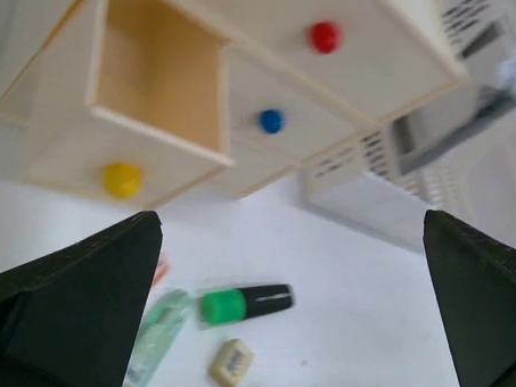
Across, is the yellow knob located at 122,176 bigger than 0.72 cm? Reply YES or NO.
YES

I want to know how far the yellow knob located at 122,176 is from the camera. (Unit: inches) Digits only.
8.4

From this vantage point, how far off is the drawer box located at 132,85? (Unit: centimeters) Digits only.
29.0

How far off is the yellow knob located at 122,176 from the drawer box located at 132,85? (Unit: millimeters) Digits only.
100

